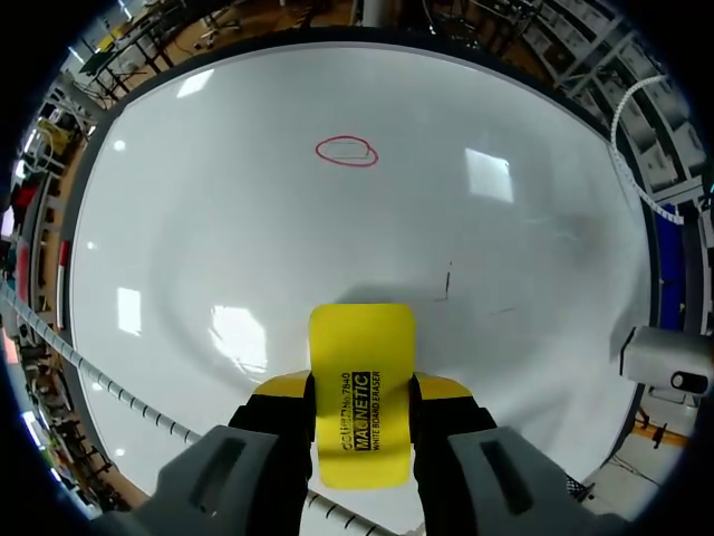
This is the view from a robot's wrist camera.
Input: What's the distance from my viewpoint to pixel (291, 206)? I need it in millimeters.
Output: 140 mm
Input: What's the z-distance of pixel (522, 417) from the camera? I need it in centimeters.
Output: 13.4 cm
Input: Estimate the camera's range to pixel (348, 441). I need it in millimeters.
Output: 85 mm
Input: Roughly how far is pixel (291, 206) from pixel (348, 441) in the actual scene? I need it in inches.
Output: 5.3 in
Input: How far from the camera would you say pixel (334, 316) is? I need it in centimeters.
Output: 9.7 cm
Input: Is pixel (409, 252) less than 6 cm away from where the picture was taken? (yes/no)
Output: no
